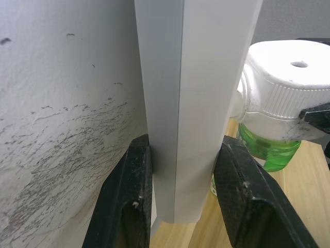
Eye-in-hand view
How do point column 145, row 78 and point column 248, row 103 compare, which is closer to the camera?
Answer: Of point column 145, row 78 and point column 248, row 103, the one in front from the camera's view is point column 145, row 78.
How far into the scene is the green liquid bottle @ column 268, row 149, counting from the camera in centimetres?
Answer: The z-distance from the camera to the green liquid bottle @ column 268, row 149 is 14 centimeters.
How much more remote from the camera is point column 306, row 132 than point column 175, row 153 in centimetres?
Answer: Measured from the camera, point column 306, row 132 sits behind point column 175, row 153 by 3 centimeters.
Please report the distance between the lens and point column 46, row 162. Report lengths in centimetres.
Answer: The camera sees point column 46, row 162 at a depth of 8 centimeters.
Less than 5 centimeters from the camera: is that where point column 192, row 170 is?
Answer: No
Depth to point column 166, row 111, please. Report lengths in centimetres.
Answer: The z-distance from the camera to point column 166, row 111 is 7 centimeters.
